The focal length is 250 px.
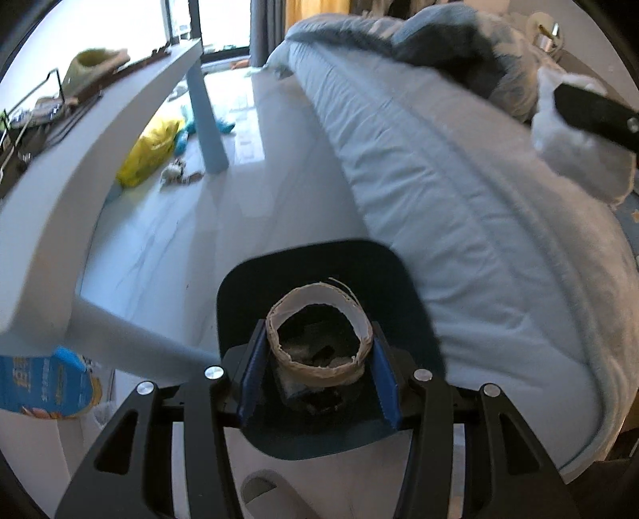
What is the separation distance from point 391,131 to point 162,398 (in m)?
0.354

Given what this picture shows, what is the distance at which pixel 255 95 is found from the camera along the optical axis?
106.8cm

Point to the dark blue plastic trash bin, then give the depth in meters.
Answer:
(415,296), 0.260 meters

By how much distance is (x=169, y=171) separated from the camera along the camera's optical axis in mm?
698

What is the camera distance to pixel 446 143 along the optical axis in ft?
0.677

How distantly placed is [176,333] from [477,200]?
60.2 cm

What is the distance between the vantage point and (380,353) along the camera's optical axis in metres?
0.094

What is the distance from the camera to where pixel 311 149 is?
817mm

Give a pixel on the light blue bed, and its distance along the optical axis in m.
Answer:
(439,180), 0.223 m

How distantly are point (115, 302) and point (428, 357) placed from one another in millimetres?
731

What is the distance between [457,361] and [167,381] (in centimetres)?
33.8

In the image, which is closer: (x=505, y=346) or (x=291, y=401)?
(x=505, y=346)

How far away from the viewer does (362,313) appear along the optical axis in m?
0.119

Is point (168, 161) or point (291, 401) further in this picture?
point (168, 161)

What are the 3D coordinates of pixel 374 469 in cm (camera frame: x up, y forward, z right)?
(-42.3, 36.5, 11.9)

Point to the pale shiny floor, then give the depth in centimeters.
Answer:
(168, 248), 59.1 centimeters

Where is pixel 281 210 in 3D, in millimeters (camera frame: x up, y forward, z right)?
(151, 668, -100)

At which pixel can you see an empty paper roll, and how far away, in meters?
[320, 339], 0.496 meters

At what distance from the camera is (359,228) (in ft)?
2.132

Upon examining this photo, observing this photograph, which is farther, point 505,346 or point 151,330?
point 151,330

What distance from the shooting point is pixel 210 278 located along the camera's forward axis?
558mm
